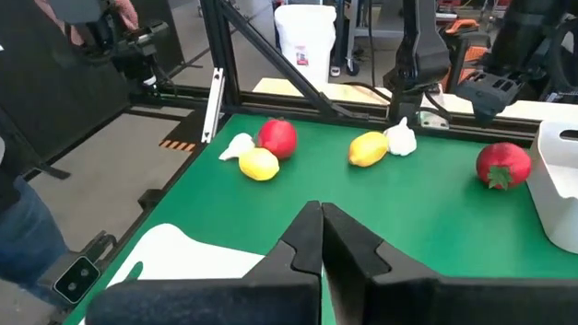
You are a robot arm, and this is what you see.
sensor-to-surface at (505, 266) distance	35.9cm
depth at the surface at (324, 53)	226.5cm
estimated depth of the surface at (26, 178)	185.5cm
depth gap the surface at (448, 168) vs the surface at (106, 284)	12.9cm
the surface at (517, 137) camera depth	53.0cm
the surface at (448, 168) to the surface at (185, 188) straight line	43.9cm
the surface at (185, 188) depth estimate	49.3cm
